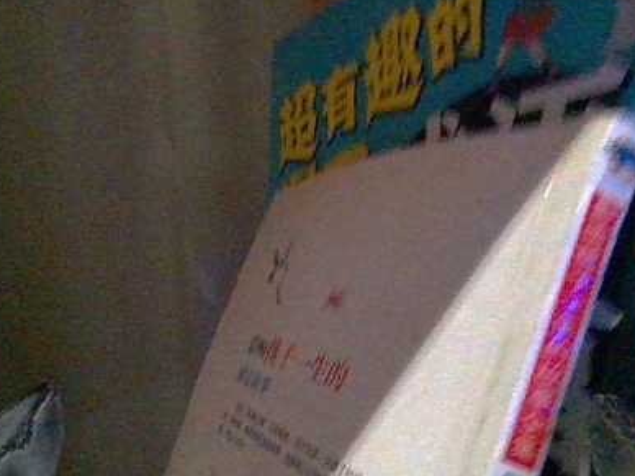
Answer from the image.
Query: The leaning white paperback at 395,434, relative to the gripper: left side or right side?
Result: right
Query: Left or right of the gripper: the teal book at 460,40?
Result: right
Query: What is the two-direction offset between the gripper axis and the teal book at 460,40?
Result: right: 0.040m; up: 0.040m
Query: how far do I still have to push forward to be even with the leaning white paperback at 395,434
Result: about 0.015m
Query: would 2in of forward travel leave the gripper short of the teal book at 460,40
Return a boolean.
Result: true
